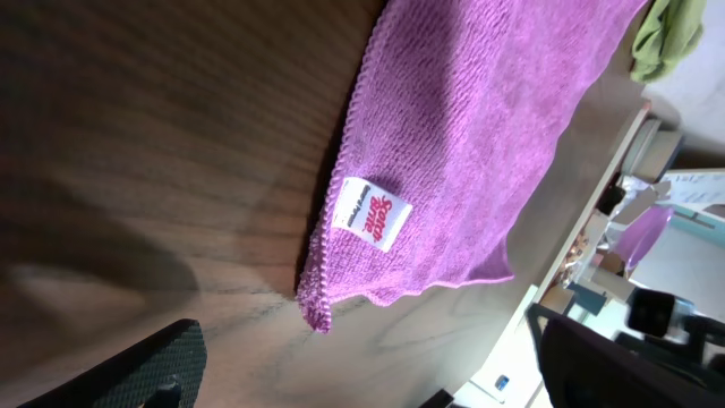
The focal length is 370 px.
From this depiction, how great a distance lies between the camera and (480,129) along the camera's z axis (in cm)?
19.9

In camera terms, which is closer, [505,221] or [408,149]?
[408,149]

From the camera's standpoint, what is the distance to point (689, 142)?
3.720ft

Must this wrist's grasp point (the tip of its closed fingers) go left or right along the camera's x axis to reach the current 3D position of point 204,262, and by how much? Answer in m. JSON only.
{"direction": "left", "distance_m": 0.044}

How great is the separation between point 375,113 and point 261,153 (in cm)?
4.4

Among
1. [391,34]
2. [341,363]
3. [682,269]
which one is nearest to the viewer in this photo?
[391,34]

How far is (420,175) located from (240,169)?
2.83 inches

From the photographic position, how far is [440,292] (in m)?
0.300

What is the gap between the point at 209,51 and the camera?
0.078m

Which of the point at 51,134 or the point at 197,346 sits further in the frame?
the point at 197,346

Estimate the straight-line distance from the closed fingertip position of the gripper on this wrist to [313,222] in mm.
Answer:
49

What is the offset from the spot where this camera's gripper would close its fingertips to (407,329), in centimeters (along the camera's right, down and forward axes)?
(3.3, 6.1, 18.4)

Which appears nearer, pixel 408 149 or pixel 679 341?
pixel 408 149

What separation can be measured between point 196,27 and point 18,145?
38mm

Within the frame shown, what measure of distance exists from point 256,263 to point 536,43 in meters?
0.187

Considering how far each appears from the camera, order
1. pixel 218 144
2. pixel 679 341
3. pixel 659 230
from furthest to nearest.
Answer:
1. pixel 659 230
2. pixel 679 341
3. pixel 218 144

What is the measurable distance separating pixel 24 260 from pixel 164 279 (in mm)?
31

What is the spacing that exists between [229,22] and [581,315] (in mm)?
1832

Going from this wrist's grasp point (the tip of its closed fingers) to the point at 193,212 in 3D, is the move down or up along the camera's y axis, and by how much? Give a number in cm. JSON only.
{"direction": "up", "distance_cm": 3.2}

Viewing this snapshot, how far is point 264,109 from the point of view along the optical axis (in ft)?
0.313

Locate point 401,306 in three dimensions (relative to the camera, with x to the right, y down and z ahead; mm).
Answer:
(24, 67, 244)

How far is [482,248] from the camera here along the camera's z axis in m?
0.299

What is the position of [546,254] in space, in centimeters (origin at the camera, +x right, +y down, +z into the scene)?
(38.4, 10.5, 77.6)

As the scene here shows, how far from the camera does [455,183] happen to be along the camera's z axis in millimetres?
202

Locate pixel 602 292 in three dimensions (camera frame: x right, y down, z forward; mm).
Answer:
(968, 360, 1490)

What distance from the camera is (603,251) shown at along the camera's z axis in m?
1.542

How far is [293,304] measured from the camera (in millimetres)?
147
